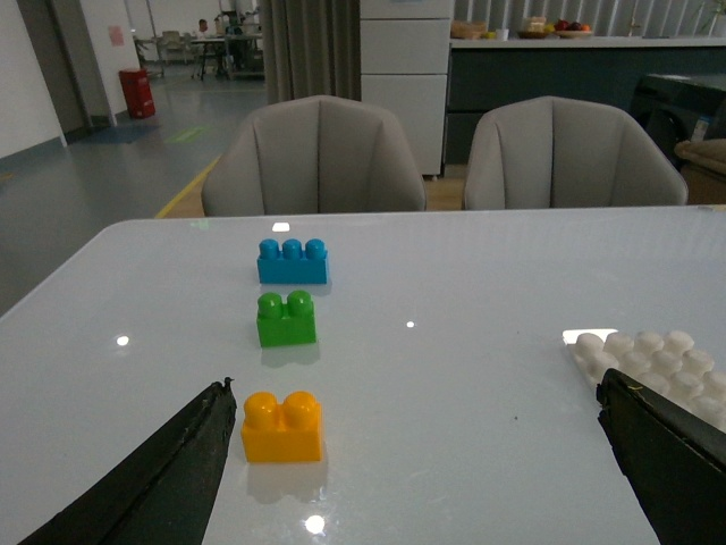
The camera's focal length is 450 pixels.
* **nearer the camera, the spot at pixel (410,235) or the spot at pixel (509,466):** The spot at pixel (509,466).
* **nearer the camera, the spot at pixel (494,164) or the spot at pixel (653,436):** The spot at pixel (653,436).
* **nearer the camera, the spot at pixel (372,345) or the spot at pixel (309,103):** The spot at pixel (372,345).
* **distance from camera to the spot at pixel (28,491):** 0.368 m.
* **Euclidean distance the spot at pixel (28,491) to the spot at pixel (509,466):** 0.398 m.
